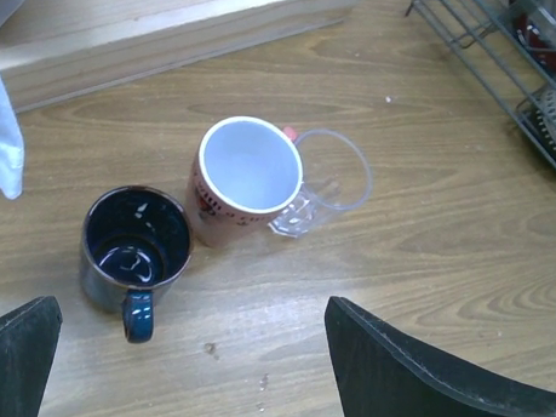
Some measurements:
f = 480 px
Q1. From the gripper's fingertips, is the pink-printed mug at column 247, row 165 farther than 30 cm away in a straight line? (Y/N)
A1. N

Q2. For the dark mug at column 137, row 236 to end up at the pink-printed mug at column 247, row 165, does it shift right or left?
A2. right

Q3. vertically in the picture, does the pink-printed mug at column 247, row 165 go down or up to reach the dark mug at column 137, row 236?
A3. down

